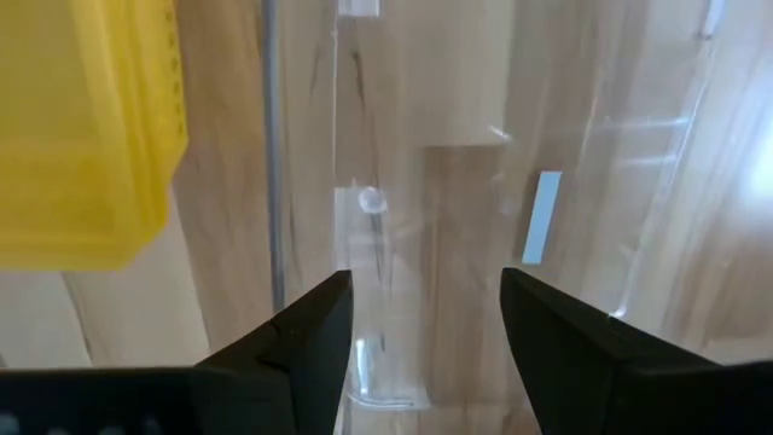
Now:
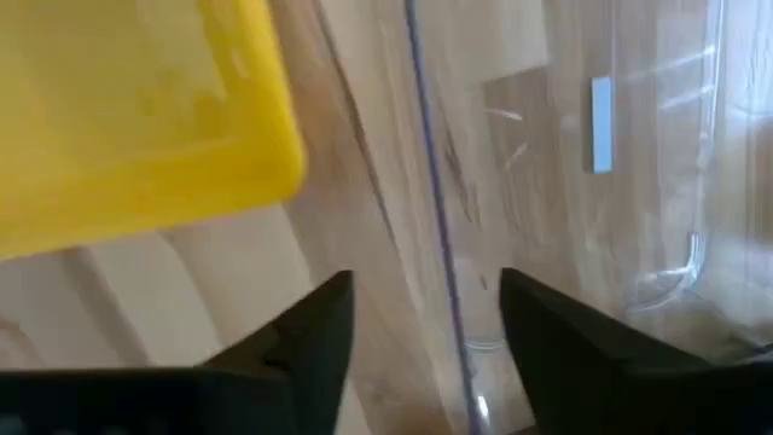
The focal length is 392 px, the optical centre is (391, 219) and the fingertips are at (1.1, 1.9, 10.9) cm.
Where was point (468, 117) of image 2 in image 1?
[401, 177]
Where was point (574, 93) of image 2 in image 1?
[519, 181]
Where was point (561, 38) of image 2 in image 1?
[520, 123]
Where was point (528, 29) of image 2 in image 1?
[487, 106]
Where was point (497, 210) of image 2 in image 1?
[412, 280]
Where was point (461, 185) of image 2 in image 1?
[380, 246]
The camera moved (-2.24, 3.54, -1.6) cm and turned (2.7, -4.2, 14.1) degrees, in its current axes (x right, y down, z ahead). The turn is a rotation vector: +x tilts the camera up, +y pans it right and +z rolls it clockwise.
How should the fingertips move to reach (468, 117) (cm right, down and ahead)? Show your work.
In image 1: (401, 177)
Lens distortion: small
With the camera's turn undone = (401, 177) rotated by (-2.7, 4.2, -14.1) degrees = (421, 191)
Shift in y = 191 − 117 = 74 px
Pixels from centre = 191 − 219 = -28 px
Depth = (focal length × move down − pixels from centre × move ahead) ÷ shift = (392 × 3.54 − (-28) × (-1.6)) ÷ 74 = (1387.68 − 44.8) ÷ 74 = 1342.88 ÷ 74 = 18.1 cm
Right of the camera = (x − centre x) × depth ÷ focal length = (468 − 391) × 18.1 ÷ 392 = 3.6 cm
Down from the camera = (y − centre y) × depth ÷ focal length = (117 − 219) × 18.1 ÷ 392 = -4.7 cm
From the fingertips = (right, down, depth) − fingertips = (3.6, -4.7, 18.1) − (1.1, 1.9, 10.9) = (2.5, -6.6, 7.2) cm
Between the fingers? no
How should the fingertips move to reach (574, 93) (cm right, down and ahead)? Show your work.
In image 1: (519, 181)
Lens distortion: small
With the camera's turn undone = (519, 181) rotated by (-2.7, 4.2, -14.1) degrees = (539, 164)
Shift in y = 164 − 93 = 71 px
Pixels from centre = 164 − 219 = -55 px
Depth = (focal length × move down − pixels from centre × move ahead) ÷ shift = (392 × 3.54 − (-55) × (-1.6)) ÷ 71 = (1387.68 − 88) ÷ 71 = 1299.68 ÷ 71 = 18.3 cm
Right of the camera = (x − centre x) × depth ÷ focal length = (574 − 391) × 18.3 ÷ 392 = 8.5 cm
Down from the camera = (y − centre y) × depth ÷ focal length = (93 − 219) × 18.3 ÷ 392 = -5.9 cm
From the fingertips = (right, down, depth) − fingertips = (8.5, -5.9, 18.3) − (1.1, 1.9, 10.9) = (7.4, -7.8, 7.4) cm
Between the fingers? no
